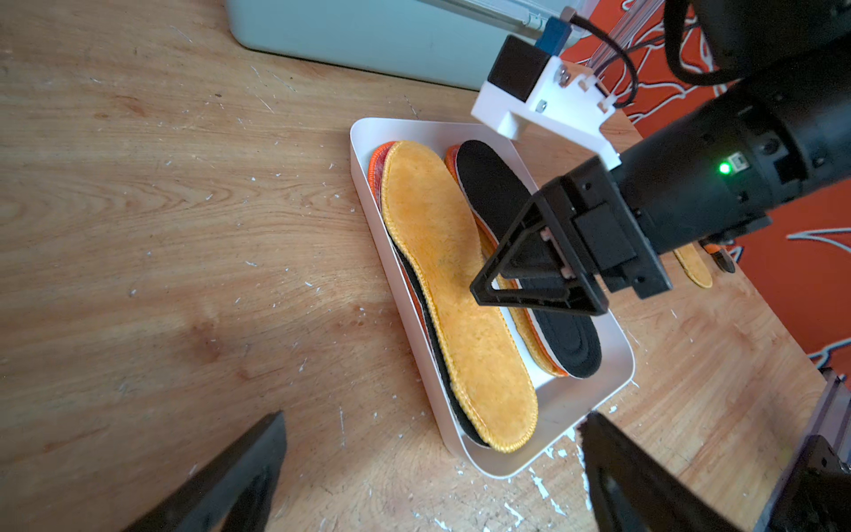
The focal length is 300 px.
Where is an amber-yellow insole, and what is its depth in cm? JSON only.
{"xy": [430, 222], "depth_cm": 23.8}
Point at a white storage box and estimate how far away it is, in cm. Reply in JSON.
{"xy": [568, 397], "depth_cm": 24.3}
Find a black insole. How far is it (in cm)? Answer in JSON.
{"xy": [497, 194], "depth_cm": 29.7}
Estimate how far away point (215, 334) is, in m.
0.178
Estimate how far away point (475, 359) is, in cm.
19.8
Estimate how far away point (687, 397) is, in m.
0.321
